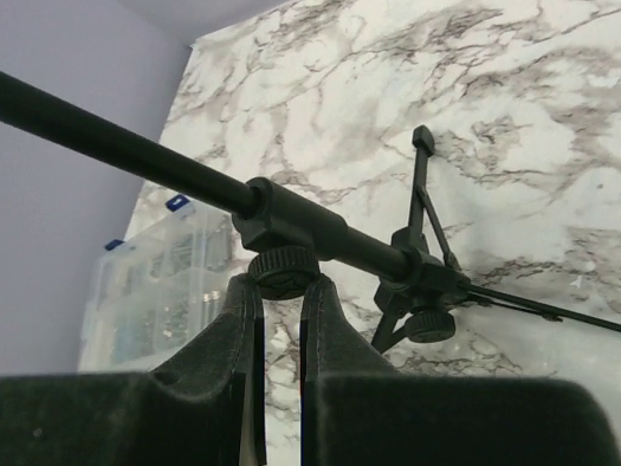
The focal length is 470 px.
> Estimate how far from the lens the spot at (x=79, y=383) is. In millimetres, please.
34 millimetres
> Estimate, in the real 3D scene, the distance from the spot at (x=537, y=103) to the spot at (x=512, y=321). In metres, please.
0.123 metres
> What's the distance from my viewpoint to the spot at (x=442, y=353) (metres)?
0.255 metres
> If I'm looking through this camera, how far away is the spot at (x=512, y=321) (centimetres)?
23.4 centimetres
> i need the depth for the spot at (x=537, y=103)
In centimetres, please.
26.0 centimetres
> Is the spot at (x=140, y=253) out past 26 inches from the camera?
no
